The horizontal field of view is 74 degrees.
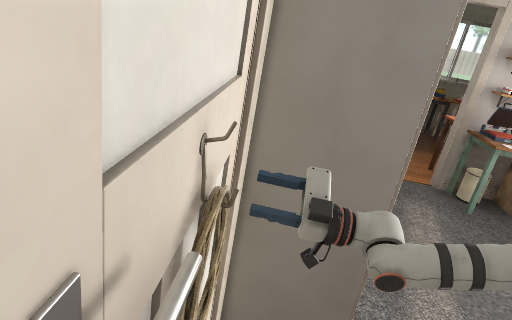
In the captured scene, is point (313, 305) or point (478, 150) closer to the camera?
point (313, 305)

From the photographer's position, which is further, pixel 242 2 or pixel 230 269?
pixel 230 269

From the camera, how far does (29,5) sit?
0.420ft

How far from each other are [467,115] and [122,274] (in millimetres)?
4369

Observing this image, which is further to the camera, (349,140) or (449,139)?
(449,139)

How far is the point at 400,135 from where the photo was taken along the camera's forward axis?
1229 millimetres

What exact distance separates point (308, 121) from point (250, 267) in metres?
0.70

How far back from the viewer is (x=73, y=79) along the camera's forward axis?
0.16m

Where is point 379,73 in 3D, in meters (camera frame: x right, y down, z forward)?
(0.421, -0.295, 1.163)

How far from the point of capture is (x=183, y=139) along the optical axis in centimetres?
37.6

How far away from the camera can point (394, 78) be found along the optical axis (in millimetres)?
1163

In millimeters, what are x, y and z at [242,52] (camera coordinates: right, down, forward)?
(-29, -227, 721)

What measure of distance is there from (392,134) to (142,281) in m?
1.10

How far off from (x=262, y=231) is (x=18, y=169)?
1340mm

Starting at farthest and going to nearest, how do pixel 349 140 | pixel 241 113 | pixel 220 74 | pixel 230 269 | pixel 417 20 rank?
1. pixel 230 269
2. pixel 349 140
3. pixel 417 20
4. pixel 241 113
5. pixel 220 74

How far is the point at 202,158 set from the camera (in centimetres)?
48.2

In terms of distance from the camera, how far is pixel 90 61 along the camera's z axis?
0.17 meters

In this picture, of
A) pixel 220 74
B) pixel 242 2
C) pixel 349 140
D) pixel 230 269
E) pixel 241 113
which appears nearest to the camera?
pixel 220 74

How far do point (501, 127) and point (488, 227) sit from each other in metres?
1.21

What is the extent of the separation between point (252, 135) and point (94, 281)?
1.08m

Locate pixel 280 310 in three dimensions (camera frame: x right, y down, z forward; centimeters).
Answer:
(11.3, 69.7, 158.0)

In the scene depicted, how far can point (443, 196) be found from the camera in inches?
156.74

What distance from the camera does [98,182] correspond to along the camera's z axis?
20.7cm
